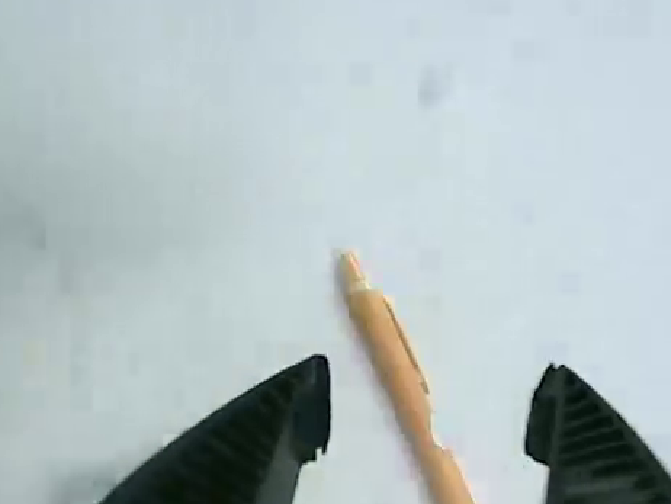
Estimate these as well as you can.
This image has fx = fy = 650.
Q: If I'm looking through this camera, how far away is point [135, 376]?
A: 231mm
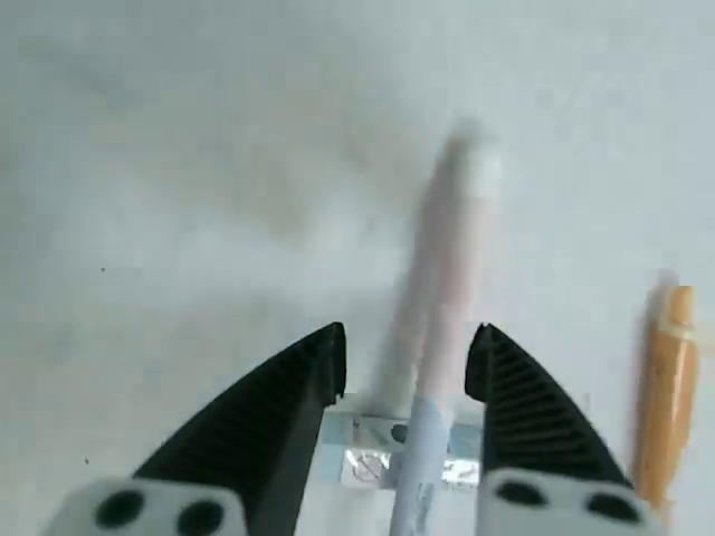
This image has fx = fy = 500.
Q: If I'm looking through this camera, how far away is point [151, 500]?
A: 73mm
